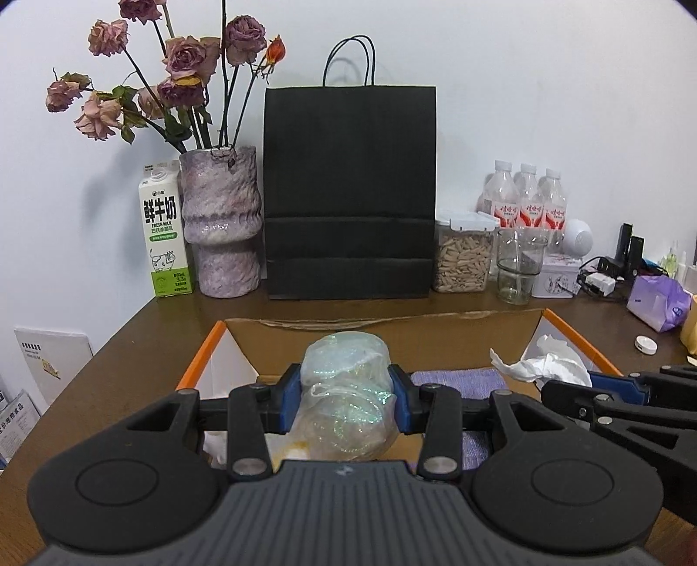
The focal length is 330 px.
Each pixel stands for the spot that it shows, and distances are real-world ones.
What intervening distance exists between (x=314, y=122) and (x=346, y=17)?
0.838 feet

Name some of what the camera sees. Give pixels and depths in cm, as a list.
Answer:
- worktop (144, 340): 38.5 cm
- dried roses (187, 56): 28.3 cm
- white wall (544, 87): 47.3 cm

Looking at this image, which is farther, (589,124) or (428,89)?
(589,124)

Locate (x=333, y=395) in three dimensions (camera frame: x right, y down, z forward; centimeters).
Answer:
(-0.5, 4.2, 12.7)

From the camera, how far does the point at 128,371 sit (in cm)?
31.9

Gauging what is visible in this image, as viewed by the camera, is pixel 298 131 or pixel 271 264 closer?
pixel 298 131

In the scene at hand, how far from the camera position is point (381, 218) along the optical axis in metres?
0.471

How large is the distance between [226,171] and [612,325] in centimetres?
65.1

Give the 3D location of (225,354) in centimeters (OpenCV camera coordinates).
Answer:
(-10.5, 5.5, 26.7)

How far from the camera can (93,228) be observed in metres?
0.568

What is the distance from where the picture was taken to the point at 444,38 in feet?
1.470

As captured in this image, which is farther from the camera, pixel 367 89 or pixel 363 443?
pixel 367 89

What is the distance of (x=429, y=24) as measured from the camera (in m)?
0.436

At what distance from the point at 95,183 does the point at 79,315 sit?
0.361 m

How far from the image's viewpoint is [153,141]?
511 millimetres

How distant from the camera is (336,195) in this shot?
0.461 meters

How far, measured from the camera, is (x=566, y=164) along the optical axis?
535 mm

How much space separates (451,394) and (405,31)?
0.619 meters
